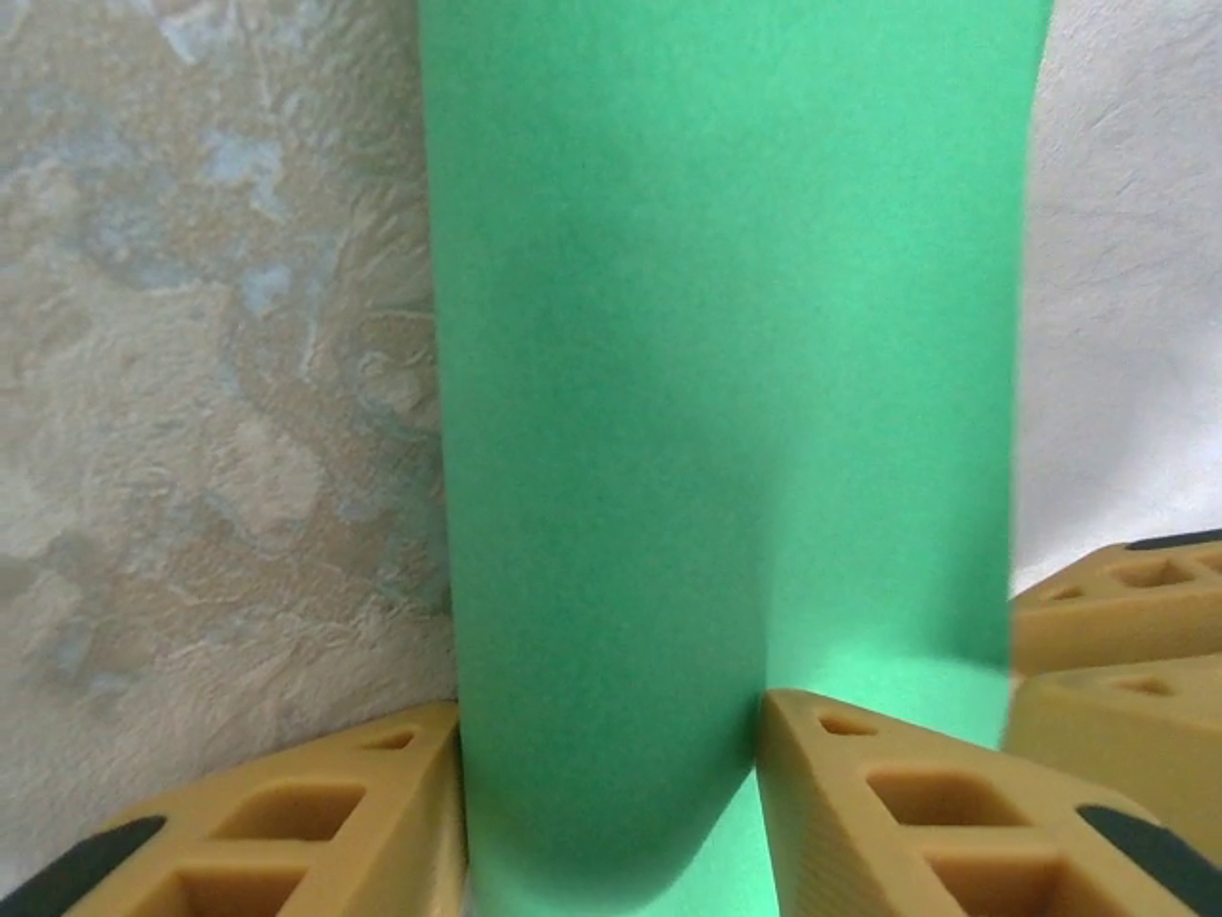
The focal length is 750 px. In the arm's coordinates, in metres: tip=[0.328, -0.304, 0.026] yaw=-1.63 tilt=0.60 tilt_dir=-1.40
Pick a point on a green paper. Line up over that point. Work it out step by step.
Green paper: at (728, 224)
Spot straight below the gripper: (609, 725)
Gap right in the picture ≈ 0.012 m
Gap up in the picture ≈ 0.060 m
Picture right, in the arm's axes = (cos(yaw), sin(yaw)) = (cos(-1.63), sin(-1.63)) = (-0.059, -0.998)
Picture up, in the arm's axes = (-sin(yaw), cos(yaw)) = (0.998, -0.059)
Move = gap right · picture right + gap up · picture up = 0.012 · (-0.059, -0.998) + 0.060 · (0.998, -0.059) = (0.059, -0.016) m
Goal = tip + move = (0.328, -0.304) + (0.059, -0.016) = (0.387, -0.320) m
Length of the move = √(0.059² + (-0.016)²) = 0.061 m
Already lined up (within 0.02 m)? 0.061 ≥ 0.02, so no
